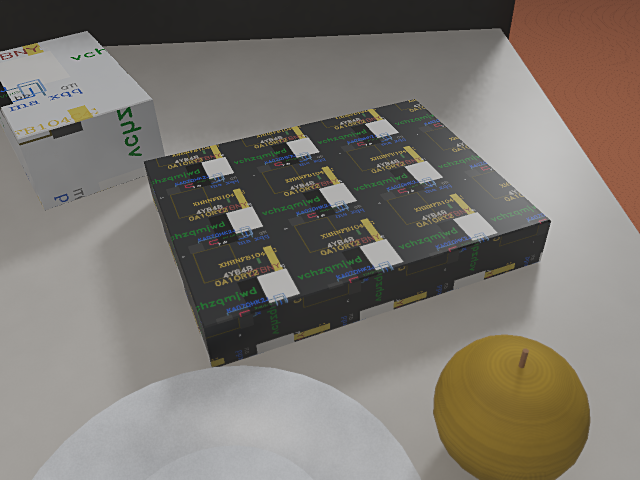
* **the box at <334, 225> range from camera:** 15.6 inches
* **depth at point <614, 253>:** 16.6 inches
* **point <446, 319> z-depth:** 15.0 inches
* **point <552, 466> z distance from camera:** 10.5 inches
